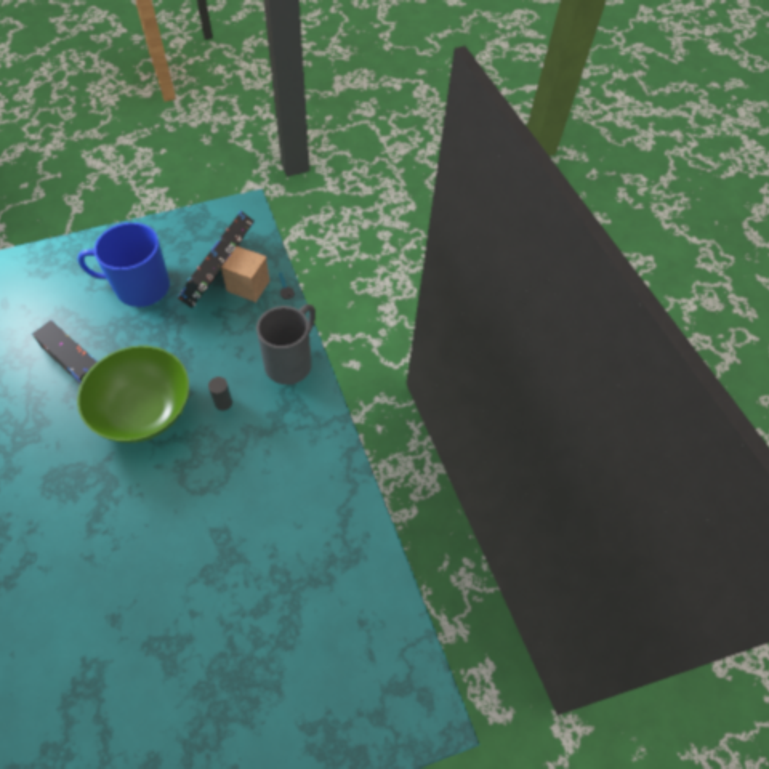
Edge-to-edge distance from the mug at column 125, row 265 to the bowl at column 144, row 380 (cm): 10.8
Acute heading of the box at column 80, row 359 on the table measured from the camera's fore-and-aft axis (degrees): 55
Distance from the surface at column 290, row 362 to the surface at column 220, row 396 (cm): 10.6
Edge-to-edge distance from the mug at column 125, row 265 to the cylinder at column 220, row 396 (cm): 20.3
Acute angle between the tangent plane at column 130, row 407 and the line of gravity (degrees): 90
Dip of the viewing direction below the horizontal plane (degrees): 58
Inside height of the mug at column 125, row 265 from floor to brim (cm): 8.7
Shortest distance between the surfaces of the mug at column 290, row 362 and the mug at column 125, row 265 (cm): 20.0
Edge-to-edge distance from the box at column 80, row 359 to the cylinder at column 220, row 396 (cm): 16.7
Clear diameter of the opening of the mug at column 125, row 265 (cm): 8.8
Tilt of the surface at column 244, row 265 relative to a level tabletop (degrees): 2
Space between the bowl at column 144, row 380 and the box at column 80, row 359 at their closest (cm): 1.2
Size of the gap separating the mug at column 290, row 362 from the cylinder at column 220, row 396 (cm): 6.1
